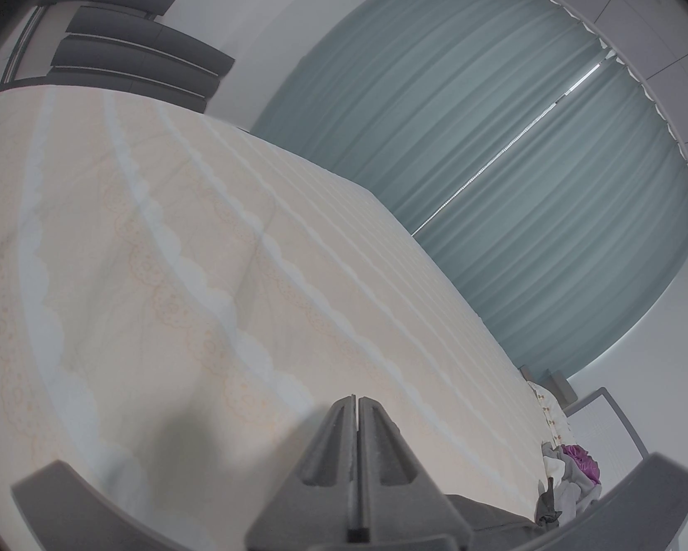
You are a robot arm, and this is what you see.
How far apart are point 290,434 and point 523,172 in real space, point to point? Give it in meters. 1.606 m.
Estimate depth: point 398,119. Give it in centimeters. 123.1 cm.
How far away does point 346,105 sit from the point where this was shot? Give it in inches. 52.8 in.
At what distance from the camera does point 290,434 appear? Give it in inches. 3.2 in.
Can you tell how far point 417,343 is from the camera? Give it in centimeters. 23.7 cm.
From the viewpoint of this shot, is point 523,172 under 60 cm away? No.
